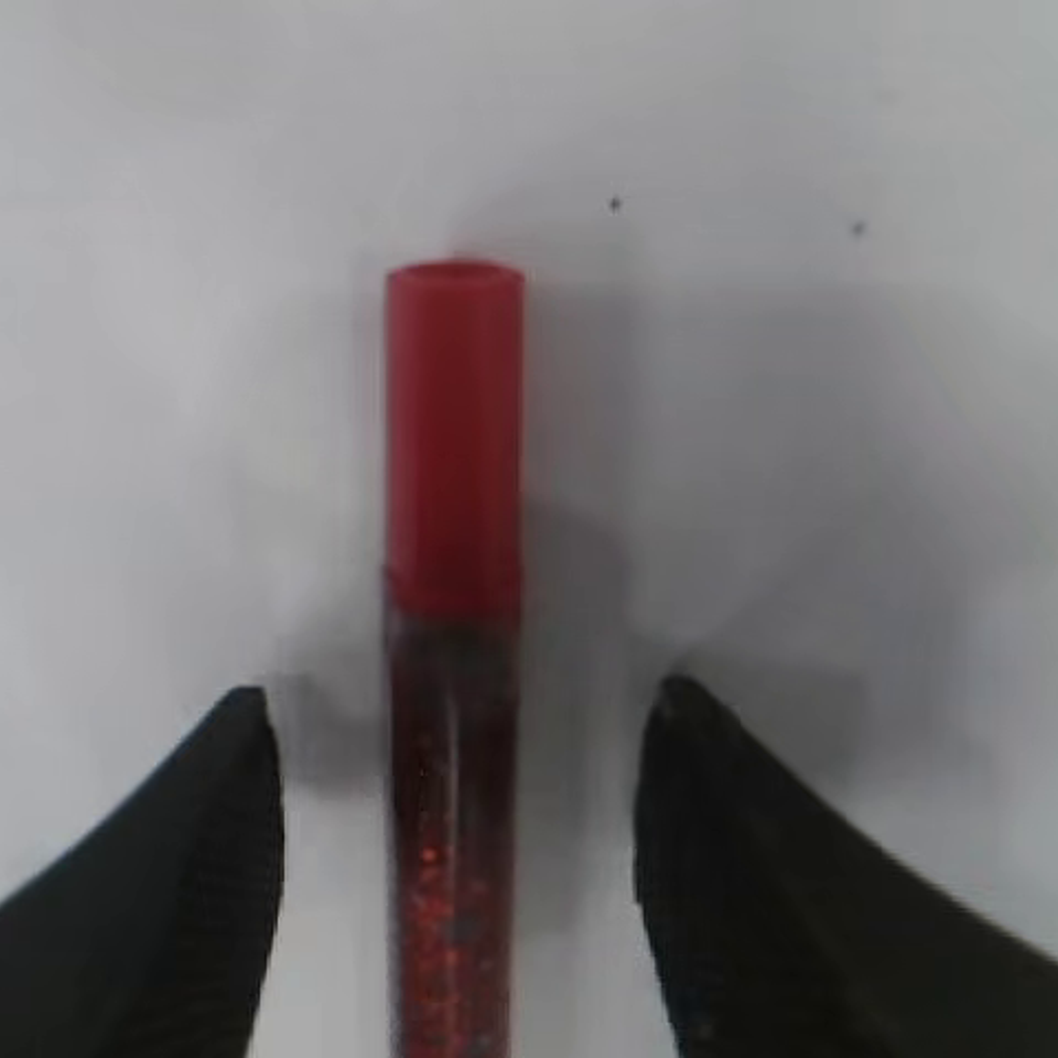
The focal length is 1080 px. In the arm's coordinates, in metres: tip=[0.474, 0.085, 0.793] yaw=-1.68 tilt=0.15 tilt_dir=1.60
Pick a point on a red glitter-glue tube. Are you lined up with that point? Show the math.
Red glitter-glue tube: pixel (455, 662)
Spot straight below the gripper: (453, 714)
Offset right in the picture ≈ 0.001 m
Offset up in the picture ≈ 0.014 m
Picture right, in the arm's axes = (cos(yaw), sin(yaw)) = (cos(-1.68), sin(-1.68)) = (-0.109, -0.994)
Picture up, in the arm's axes = (-sin(yaw), cos(yaw)) = (0.994, -0.109)
Move = offset right · picture right + offset up · picture up = 0.001 · (-0.109, -0.994) + 0.014 · (0.994, -0.109) = (0.014, -0.003) m
New position = tip + move = (0.474, 0.085) + (0.014, -0.003) = (0.488, 0.082) m
Distance to move = √(0.014² + (-0.003)²) = 0.014 m
Lined up (within 0.02 m)? 0.014 < 0.02, so yes
